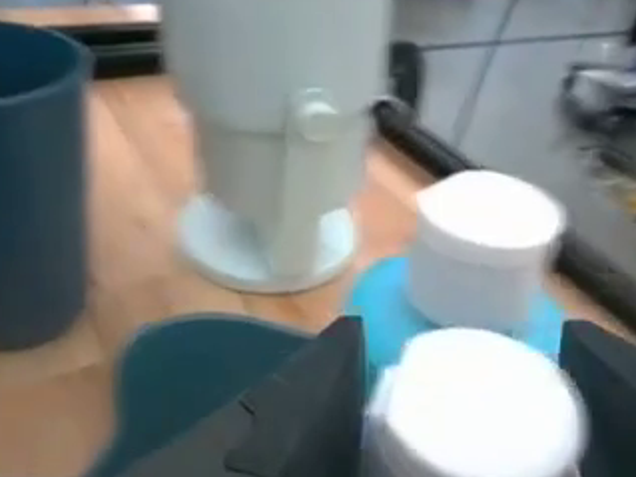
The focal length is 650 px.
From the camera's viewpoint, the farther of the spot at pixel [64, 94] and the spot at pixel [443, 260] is the spot at pixel [64, 94].
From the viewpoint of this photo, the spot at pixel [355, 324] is 101 mm away.
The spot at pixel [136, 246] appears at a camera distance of 376 mm.
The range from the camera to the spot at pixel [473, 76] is 3062 mm.
